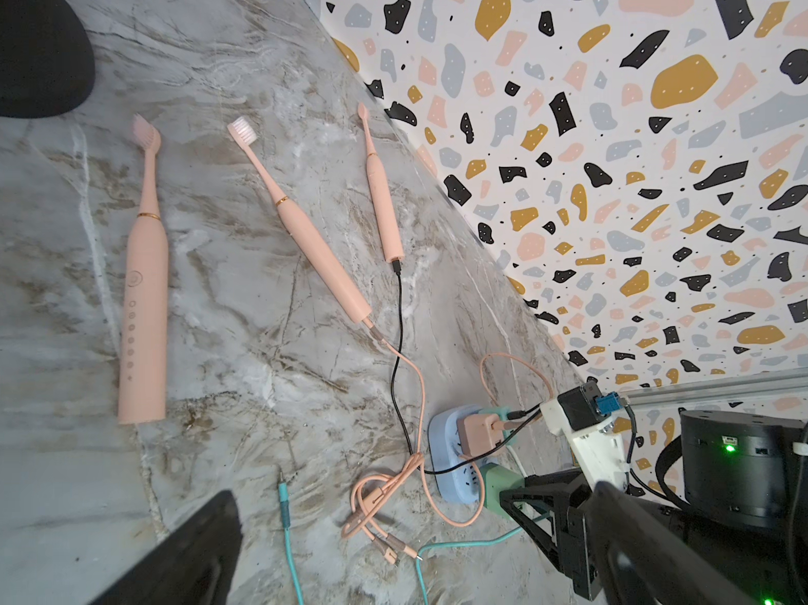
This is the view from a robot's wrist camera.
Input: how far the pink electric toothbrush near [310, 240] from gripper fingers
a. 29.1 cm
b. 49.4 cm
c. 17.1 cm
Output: a
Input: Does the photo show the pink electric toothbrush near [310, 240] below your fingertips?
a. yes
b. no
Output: b
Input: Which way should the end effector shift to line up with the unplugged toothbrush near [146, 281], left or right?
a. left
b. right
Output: a
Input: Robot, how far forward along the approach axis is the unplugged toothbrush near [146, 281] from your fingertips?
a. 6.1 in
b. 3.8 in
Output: a
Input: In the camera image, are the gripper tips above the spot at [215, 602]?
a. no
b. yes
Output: b
